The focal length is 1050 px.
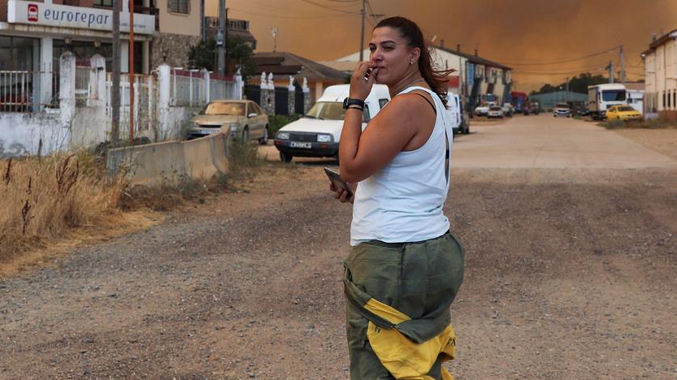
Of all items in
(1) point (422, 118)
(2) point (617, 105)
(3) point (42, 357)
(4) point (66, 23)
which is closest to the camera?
(1) point (422, 118)

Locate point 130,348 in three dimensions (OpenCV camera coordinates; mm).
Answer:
(-1307, 990, 6650)

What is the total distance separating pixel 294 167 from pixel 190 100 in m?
7.30

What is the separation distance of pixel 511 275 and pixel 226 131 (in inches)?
505

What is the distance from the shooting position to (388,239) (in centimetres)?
379

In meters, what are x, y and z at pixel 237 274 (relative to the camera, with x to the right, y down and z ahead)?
(-0.91, 0.75, 9.53)

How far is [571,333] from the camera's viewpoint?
7.08 m

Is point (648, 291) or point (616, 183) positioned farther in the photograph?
point (616, 183)

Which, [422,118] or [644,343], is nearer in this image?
[422,118]

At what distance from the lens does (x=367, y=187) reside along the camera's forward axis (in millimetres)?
3862

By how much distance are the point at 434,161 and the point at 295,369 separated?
102 inches

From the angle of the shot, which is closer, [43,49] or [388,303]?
[388,303]

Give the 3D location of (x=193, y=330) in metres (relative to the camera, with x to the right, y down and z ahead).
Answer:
(-0.99, 0.94, 7.19)

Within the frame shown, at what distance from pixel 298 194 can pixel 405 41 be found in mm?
13648

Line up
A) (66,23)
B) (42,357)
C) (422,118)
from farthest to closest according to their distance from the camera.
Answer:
1. (66,23)
2. (42,357)
3. (422,118)

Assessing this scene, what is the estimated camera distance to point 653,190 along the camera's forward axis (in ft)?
57.3

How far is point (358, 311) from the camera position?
3849mm

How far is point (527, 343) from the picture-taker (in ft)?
22.2

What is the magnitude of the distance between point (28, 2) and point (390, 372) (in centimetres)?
3425

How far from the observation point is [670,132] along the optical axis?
49.6 meters

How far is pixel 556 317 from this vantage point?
299 inches

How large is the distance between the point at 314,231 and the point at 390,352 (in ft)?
28.9

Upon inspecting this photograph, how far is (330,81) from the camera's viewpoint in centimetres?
7412
